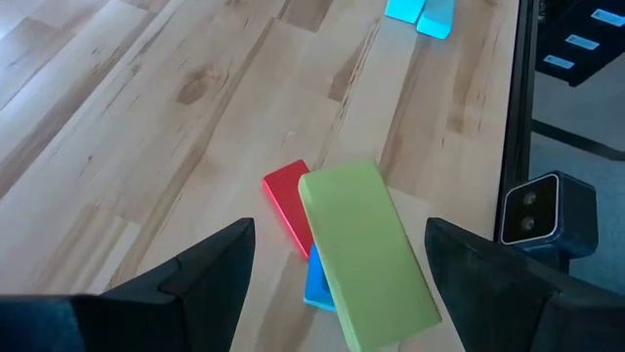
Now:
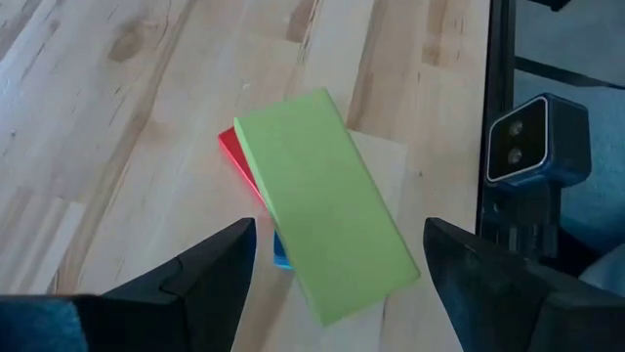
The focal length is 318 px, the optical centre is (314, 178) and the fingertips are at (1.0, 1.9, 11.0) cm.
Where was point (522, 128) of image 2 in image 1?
[535, 199]
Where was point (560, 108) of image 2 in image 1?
[570, 186]
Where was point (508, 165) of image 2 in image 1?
[521, 231]
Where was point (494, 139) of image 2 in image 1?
[509, 205]
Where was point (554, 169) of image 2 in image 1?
[563, 241]
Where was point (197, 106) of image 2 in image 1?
[247, 148]
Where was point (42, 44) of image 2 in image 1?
[124, 84]
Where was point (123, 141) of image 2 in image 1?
[180, 172]
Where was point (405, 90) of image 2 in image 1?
[430, 152]
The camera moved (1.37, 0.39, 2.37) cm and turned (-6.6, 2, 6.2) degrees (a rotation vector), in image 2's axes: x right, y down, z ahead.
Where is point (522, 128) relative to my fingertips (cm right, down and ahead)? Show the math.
Same point in image 1: (535, 199)
Lens distortion: small, but the point shifts too little to triangulate reliably
Depth ≈ 17.9 cm
Right of the camera ≈ 11.9 cm
Down from the camera ≈ -2.9 cm
Offset = (right, down, depth) - fingertips = (11.9, -2.9, 17.9) - (1.0, 1.9, 11.0) = (10.9, -4.8, 6.9) cm
Would closing now pinch that exact spot? no
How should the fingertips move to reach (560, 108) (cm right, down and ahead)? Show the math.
Same point in image 1: (570, 186)
Lens distortion: small, but the point shifts too little to triangulate reliably
Depth ≈ 16.6 cm
Right of the camera ≈ 13.0 cm
Down from the camera ≈ -3.7 cm
Offset = (right, down, depth) - fingertips = (13.0, -3.7, 16.6) - (1.0, 1.9, 11.0) = (12.0, -5.6, 5.6) cm
Would closing now pinch that exact spot? no
